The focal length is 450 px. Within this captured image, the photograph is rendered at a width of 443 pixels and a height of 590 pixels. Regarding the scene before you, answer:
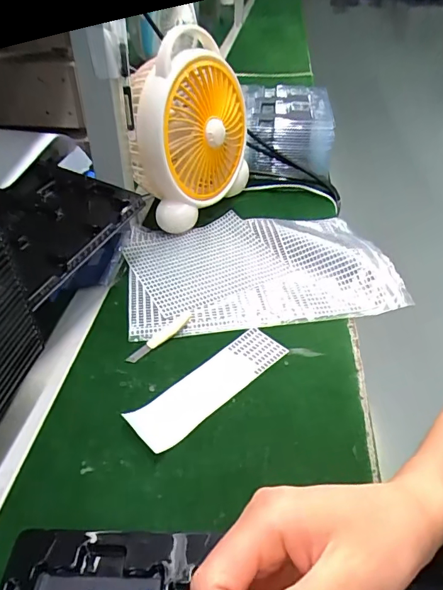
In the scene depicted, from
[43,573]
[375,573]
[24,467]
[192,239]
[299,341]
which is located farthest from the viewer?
[192,239]

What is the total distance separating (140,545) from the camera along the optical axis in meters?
0.322

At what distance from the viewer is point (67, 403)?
0.426 meters

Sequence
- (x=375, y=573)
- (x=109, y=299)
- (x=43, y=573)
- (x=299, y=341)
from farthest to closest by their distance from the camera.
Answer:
(x=109, y=299) → (x=299, y=341) → (x=43, y=573) → (x=375, y=573)

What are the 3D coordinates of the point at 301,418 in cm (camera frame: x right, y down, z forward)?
(7.5, 11.6, 42.1)

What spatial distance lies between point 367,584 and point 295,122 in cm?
72.0

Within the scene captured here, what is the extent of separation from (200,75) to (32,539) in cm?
60.6

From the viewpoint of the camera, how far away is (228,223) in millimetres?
670

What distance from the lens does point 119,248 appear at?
0.620 meters

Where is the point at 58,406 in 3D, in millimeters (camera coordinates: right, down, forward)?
(-154, 106, 424)

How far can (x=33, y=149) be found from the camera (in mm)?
641

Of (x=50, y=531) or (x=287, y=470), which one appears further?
(x=287, y=470)

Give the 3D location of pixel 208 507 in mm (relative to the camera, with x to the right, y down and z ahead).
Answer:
(-10, 166, 351)

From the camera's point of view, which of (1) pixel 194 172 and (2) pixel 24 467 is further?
(1) pixel 194 172

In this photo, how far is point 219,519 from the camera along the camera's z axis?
1.130 feet

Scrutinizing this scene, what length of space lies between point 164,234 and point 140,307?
0.517ft

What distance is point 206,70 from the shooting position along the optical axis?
64.5cm

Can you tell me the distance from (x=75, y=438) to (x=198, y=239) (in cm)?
34.1

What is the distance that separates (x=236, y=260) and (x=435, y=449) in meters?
0.357

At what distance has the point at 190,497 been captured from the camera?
35.9 centimetres

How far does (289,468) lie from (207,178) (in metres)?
0.494

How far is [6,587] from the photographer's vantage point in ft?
0.997

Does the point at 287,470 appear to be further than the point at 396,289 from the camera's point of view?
No
